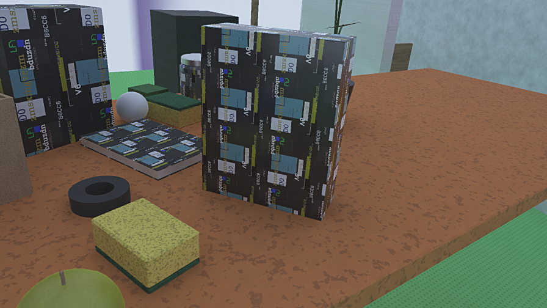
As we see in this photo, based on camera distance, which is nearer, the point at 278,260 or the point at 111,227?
the point at 111,227

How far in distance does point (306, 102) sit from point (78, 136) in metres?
0.410

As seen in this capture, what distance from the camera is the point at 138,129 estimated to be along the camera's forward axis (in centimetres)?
63.9

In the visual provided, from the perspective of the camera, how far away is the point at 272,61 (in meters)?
0.400

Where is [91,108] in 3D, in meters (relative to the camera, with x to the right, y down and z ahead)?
(-0.297, -0.074, 0.622)

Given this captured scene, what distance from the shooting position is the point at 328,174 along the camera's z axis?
426 millimetres

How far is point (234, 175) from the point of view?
47.1cm

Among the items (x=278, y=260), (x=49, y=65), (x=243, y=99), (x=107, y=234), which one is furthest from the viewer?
(x=49, y=65)

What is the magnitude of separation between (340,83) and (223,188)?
7.92 inches

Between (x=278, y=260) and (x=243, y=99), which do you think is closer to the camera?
(x=278, y=260)

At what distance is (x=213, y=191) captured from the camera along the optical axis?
49.2 centimetres

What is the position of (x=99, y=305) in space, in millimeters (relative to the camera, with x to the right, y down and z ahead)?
(-112, 97, 245)

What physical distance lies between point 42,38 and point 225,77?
0.965 feet

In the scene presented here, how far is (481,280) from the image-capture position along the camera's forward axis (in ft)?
5.459

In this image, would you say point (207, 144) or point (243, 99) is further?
point (207, 144)

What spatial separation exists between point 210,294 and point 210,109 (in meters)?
0.211

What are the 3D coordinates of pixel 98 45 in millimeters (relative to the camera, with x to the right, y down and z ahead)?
(-278, -172, 605)

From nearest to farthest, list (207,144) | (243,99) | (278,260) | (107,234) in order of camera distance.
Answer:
(107,234) < (278,260) < (243,99) < (207,144)

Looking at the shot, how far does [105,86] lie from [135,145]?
0.438 feet

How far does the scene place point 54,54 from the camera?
0.548 metres

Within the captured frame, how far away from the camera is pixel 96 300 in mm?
245

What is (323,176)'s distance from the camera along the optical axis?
0.426m

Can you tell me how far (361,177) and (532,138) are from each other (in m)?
0.456
